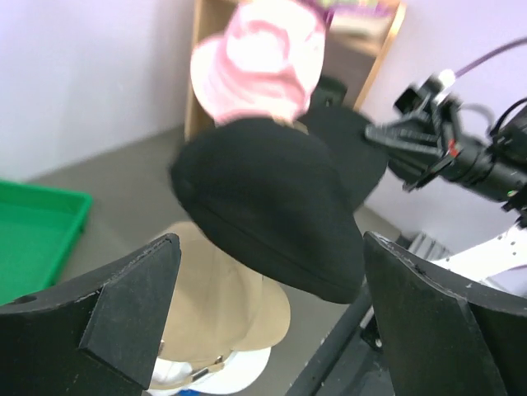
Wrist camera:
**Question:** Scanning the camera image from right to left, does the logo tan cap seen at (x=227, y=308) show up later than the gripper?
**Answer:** Yes.

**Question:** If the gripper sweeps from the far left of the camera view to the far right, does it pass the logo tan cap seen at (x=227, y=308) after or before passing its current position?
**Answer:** Before.

